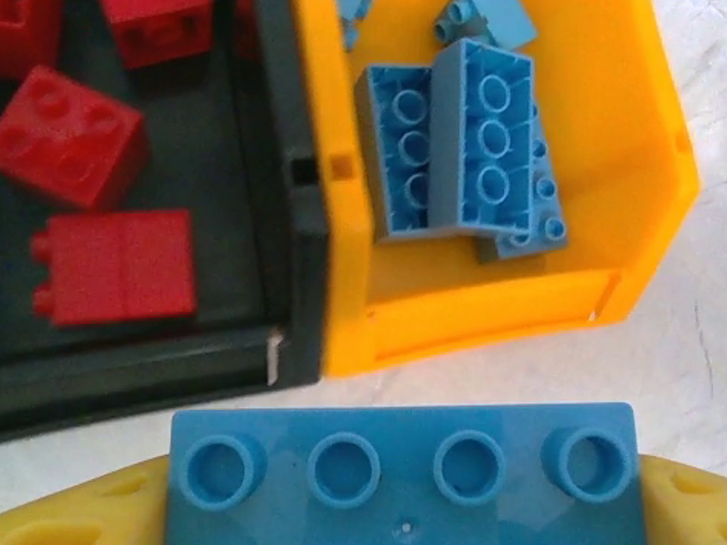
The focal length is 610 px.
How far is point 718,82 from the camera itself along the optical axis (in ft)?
0.966

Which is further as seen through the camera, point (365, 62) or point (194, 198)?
point (365, 62)

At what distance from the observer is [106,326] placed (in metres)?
0.205

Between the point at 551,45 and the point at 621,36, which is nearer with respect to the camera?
the point at 621,36

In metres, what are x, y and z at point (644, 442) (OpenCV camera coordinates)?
(0.123, 0.075, 0.257)

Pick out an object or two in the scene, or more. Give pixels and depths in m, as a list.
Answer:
- yellow-orange bin (641, 94): 0.196 m
- blue brick (403, 508): 0.076 m
- black bin (295, 125): 0.153 m

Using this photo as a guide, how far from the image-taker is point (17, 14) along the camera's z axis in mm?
183

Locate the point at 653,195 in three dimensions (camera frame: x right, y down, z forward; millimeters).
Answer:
(98, -26, 198)

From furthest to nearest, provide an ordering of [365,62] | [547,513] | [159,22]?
[365,62] > [159,22] > [547,513]

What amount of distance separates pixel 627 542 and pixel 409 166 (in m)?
0.161

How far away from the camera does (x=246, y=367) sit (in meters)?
0.180

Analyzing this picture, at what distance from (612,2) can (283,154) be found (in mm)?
133

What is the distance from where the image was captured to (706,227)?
0.918ft

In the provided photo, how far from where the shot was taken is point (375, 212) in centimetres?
21.8

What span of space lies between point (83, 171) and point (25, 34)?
0.043 meters

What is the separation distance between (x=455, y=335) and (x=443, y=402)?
0.152 ft

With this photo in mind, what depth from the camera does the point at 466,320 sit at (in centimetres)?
19.9

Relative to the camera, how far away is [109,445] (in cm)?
20.6
